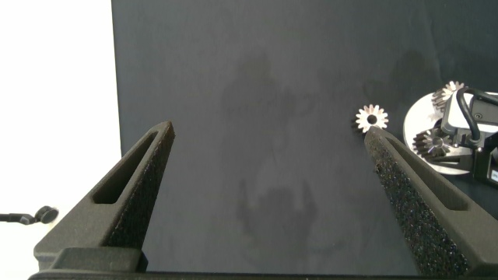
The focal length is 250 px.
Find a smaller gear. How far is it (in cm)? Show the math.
Location: (372, 117)
Opposite edges: (355, 121), (386, 114)
Size in the image = √((386 - 355)² + (121 - 114)²) = 32 px
Real size ≈ 4.9 cm
Distance = focal length · real size / size in the image = 250 · 4.9 / 32 = 38.3 cm
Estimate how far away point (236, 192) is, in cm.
44.6
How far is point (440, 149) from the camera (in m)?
0.372
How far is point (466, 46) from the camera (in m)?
0.436
